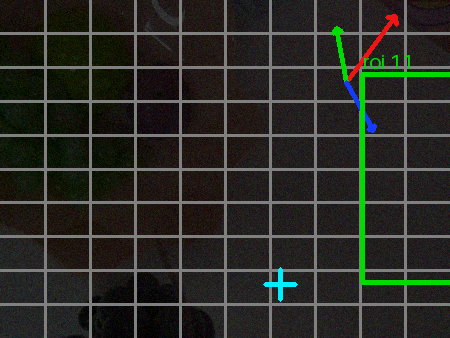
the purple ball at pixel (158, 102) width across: 5.5 centimetres
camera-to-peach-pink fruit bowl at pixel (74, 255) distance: 22.8 centimetres
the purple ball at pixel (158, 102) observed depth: 26.0 centimetres
